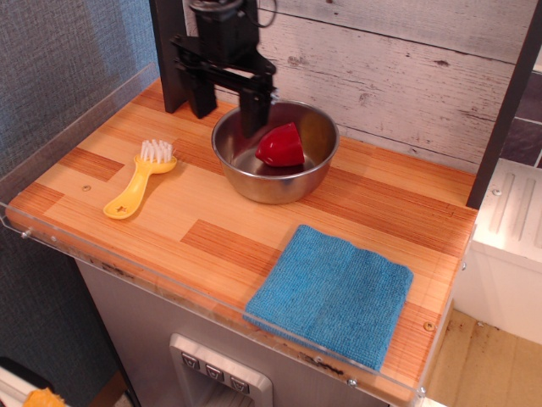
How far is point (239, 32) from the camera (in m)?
0.397
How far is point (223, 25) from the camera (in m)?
0.379
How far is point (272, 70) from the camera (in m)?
0.389
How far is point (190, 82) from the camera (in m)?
0.434
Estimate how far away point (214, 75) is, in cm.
42.5
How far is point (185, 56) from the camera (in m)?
0.433
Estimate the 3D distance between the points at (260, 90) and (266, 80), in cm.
1.0
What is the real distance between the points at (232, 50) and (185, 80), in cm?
5.9
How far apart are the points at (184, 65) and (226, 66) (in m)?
0.048
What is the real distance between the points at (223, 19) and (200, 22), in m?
0.023
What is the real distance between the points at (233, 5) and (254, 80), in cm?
5.8
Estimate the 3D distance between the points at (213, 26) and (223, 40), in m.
0.012
